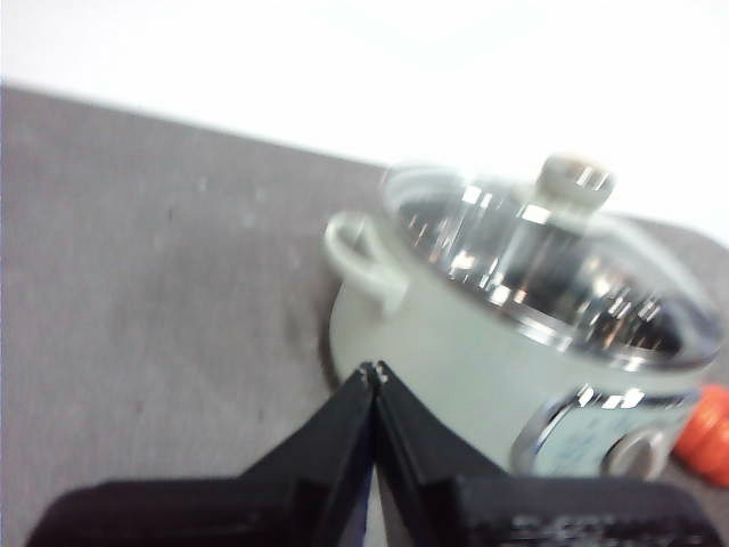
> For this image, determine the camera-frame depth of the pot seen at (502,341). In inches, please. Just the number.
10.2
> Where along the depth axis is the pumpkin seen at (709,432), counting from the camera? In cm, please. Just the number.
40.4
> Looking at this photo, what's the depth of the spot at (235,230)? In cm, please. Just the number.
52.2
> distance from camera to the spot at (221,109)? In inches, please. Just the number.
28.3
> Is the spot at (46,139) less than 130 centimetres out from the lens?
yes
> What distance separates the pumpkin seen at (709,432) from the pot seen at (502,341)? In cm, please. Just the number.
26.0
